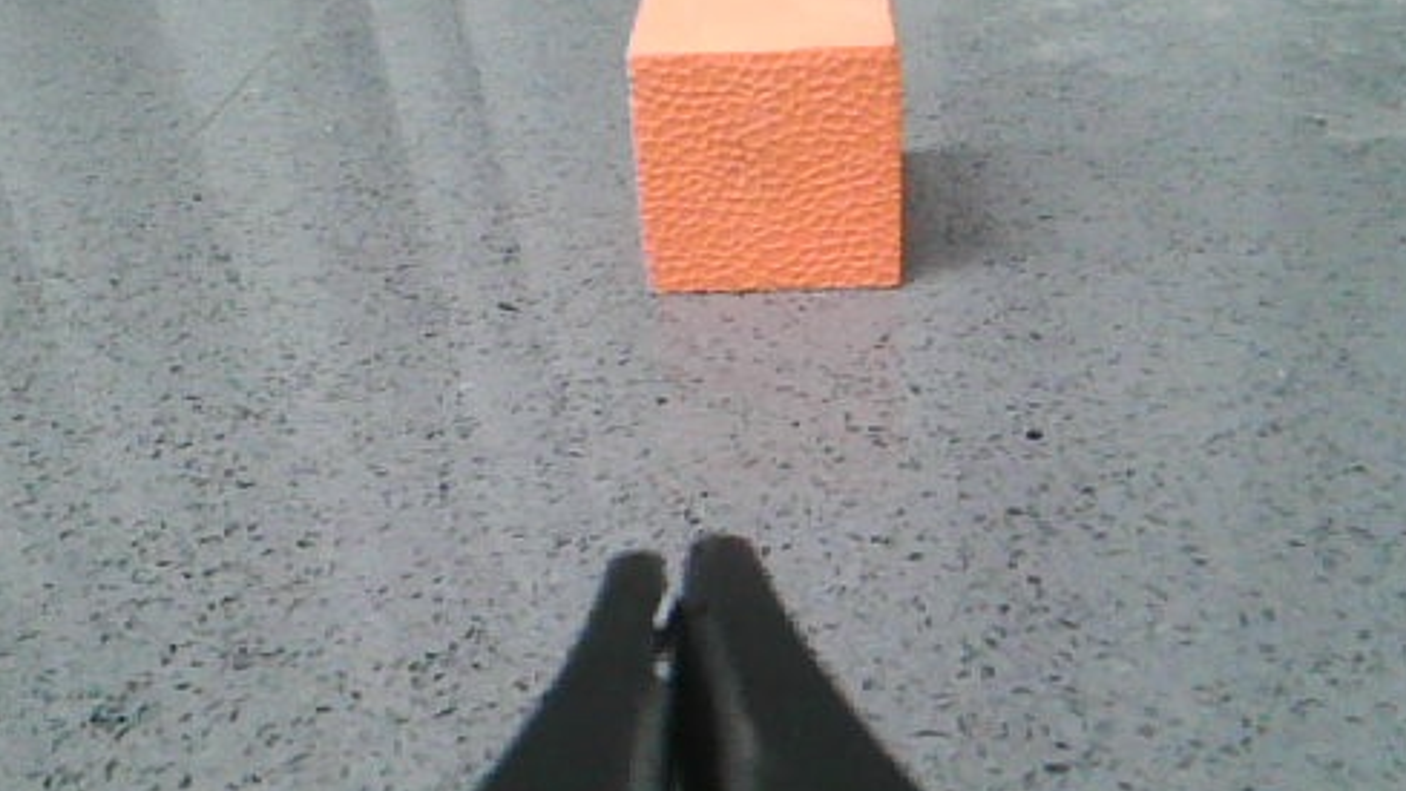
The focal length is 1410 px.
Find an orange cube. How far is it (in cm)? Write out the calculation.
Position in the image: (763, 70)
Edge pixels: (635, 131), (902, 123)
Size in the image = √((902 - 635)² + (131 - 123)²) = 267 px
Real size ≈ 5.8 cm
Depth = focal length · real size / size in the image = 1410 · 5.8 / 267 = 30.6 cm
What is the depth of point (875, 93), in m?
0.30
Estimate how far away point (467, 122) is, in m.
0.44
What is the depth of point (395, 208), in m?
0.39
